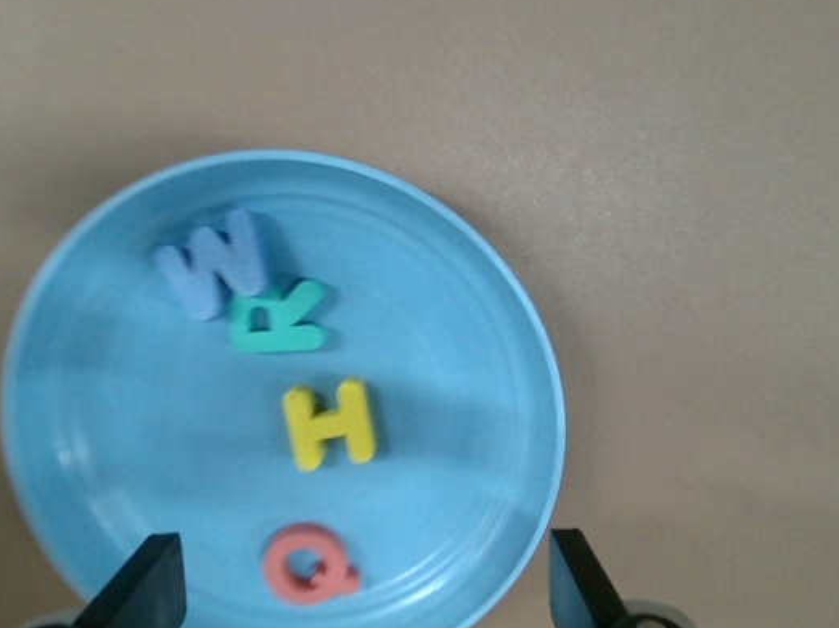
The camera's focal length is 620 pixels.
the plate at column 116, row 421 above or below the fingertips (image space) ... Above
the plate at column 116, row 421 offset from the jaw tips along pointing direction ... 7.6 cm
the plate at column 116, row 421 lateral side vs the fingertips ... Left
